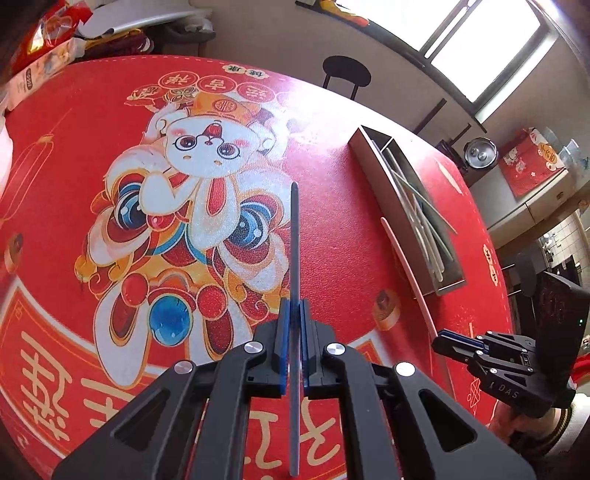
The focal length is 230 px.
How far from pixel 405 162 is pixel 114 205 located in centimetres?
41.4

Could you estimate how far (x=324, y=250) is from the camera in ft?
0.755

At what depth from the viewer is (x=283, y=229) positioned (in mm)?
222

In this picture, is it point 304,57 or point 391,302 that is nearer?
point 391,302

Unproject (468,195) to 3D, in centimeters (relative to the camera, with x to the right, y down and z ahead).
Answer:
(54.5, -15.7, 53.7)

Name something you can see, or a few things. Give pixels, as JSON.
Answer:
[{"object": "slim blue plastic chopstick", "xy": [295, 258]}]

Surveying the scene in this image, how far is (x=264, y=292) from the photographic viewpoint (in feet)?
0.615

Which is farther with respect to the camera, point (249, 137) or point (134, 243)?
point (249, 137)

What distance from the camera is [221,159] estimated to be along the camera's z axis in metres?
0.234

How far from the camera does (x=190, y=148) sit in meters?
0.224

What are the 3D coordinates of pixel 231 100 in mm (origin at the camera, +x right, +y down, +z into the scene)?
(-97, -226, 295)

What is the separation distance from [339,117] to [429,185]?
0.241m

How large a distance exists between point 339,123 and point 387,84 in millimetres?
1019

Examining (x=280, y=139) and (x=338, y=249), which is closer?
(x=338, y=249)

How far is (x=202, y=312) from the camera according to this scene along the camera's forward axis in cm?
16.1

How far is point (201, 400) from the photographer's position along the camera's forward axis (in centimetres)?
6.3

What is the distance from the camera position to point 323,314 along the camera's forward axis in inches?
7.79

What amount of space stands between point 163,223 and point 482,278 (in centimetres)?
56.3
